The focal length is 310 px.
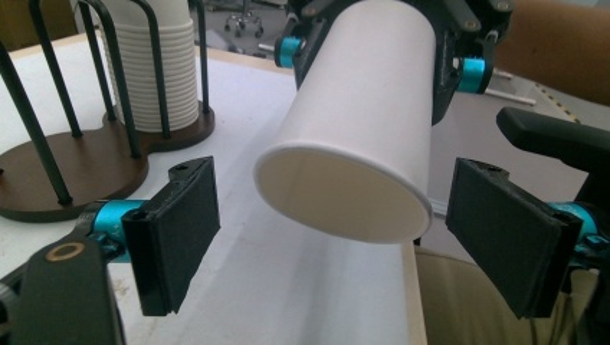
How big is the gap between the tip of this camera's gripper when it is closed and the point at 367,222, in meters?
0.020

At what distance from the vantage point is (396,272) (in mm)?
220

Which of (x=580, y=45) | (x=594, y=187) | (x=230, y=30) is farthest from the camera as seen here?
(x=230, y=30)

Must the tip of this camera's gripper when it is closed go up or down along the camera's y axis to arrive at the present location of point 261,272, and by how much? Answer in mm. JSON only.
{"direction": "down", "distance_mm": 58}

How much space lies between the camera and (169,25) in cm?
25.4

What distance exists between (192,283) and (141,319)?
32 mm

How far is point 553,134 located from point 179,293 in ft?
1.243

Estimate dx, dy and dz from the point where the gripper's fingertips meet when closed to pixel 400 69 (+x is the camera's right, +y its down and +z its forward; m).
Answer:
(0.027, -0.047, 0.007)

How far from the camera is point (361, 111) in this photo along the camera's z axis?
10.6 cm

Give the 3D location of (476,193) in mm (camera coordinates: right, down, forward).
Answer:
(50, 6, 91)

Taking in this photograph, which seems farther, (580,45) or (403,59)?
(580,45)

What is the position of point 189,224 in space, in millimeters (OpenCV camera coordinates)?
(-31, 14, 82)

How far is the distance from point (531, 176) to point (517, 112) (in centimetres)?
150.4

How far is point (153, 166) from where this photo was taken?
0.276 metres

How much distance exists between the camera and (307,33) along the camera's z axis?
16.4 cm

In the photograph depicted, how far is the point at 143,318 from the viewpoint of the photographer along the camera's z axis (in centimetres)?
17.0

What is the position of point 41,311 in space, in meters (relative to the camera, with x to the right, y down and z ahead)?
(-0.041, 0.022, 0.048)

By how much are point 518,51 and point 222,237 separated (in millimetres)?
291

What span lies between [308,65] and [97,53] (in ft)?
0.735

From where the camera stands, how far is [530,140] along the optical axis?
0.320 meters

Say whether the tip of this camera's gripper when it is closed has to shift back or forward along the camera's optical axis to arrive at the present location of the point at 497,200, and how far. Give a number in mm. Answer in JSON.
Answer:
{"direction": "back", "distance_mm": 31}

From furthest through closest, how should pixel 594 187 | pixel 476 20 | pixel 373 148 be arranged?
1. pixel 594 187
2. pixel 476 20
3. pixel 373 148

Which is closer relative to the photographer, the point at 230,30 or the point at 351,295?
the point at 351,295

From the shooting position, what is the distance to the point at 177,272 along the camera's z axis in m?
0.076

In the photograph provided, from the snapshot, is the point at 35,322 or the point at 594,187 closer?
the point at 35,322

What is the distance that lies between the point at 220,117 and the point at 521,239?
0.337 meters

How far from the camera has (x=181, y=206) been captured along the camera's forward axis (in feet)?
0.256
